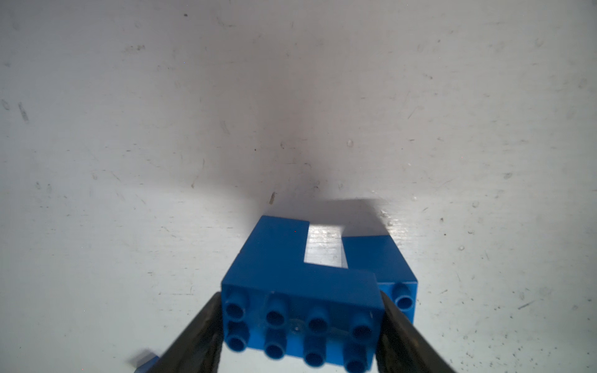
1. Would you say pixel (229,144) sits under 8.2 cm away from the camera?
No
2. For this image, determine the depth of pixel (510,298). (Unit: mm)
142 mm
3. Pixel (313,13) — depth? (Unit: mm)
100 mm
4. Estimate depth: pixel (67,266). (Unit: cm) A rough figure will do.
16 cm
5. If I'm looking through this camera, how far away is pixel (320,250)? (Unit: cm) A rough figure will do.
14 cm
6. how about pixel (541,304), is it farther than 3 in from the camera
Yes
